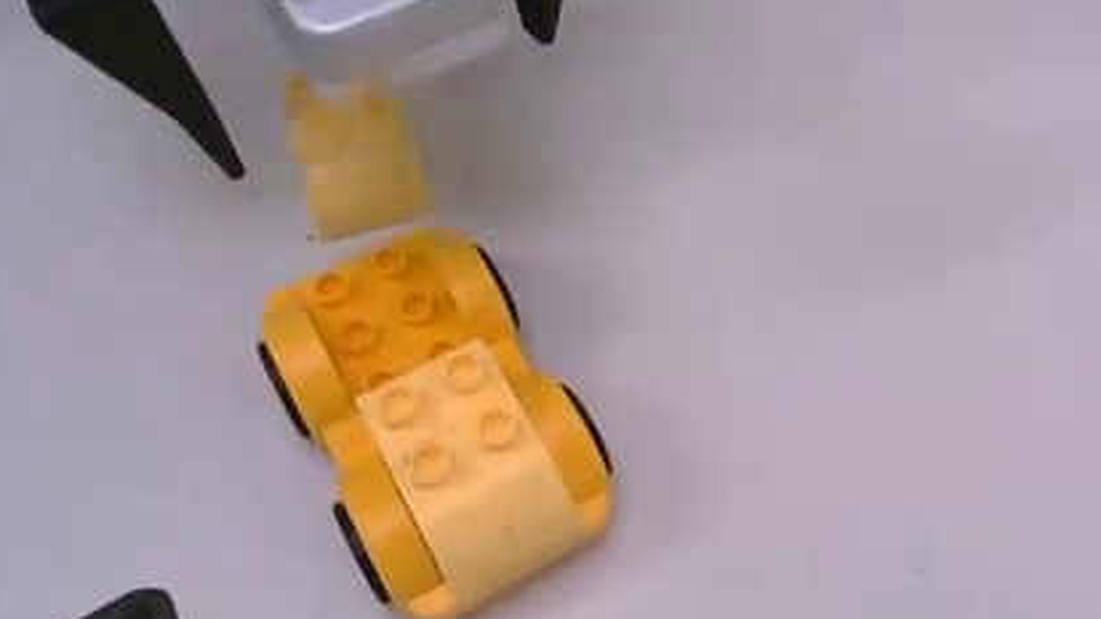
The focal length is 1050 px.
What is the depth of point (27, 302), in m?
0.283
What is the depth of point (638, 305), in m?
0.296
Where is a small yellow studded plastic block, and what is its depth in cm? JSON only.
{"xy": [355, 148], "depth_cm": 29.1}
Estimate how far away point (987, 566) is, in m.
0.263
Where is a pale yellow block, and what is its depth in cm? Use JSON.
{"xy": [462, 449], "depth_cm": 22.9}
